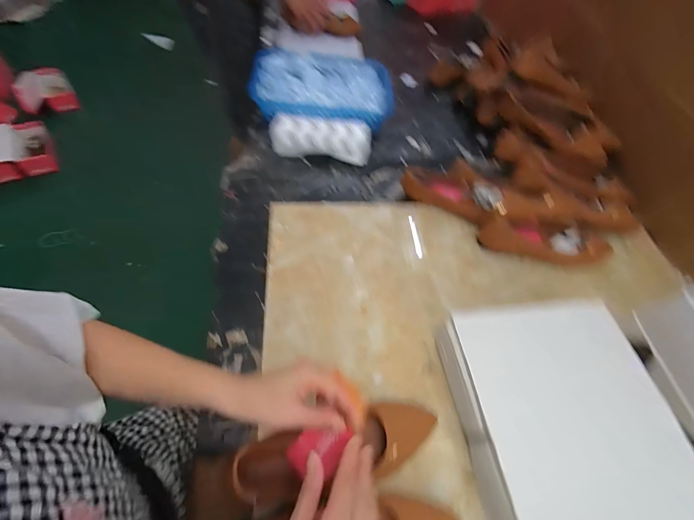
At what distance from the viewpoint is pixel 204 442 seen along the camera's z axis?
1.366 ft

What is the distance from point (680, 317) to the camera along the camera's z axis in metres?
0.466

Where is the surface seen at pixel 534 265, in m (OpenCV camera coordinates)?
(0.357, 0.010, 0.597)

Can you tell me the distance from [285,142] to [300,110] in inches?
3.40

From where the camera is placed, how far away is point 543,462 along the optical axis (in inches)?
17.31

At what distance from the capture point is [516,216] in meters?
0.647

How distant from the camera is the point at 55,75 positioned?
1742mm

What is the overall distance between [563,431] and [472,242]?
33.2cm

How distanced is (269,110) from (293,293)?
0.433 m

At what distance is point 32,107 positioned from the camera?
160.9 centimetres

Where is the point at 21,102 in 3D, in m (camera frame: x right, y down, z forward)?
(-1.643, -0.795, 1.586)

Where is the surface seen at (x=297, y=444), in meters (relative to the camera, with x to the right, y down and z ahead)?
(-0.058, 0.214, 0.367)

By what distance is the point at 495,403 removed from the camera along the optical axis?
0.491 meters

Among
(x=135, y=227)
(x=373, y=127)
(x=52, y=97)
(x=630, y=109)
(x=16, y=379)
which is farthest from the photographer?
(x=52, y=97)

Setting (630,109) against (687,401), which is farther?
(630,109)

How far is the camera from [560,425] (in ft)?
1.473

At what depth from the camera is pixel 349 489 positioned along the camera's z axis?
290 mm

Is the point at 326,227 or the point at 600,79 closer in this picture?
the point at 326,227

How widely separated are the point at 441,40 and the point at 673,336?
1214 mm

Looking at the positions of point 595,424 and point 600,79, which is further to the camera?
point 600,79

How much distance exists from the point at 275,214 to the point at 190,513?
441 mm

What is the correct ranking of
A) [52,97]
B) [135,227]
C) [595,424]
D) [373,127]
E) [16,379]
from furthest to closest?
[52,97], [135,227], [373,127], [595,424], [16,379]

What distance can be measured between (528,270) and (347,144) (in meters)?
0.445
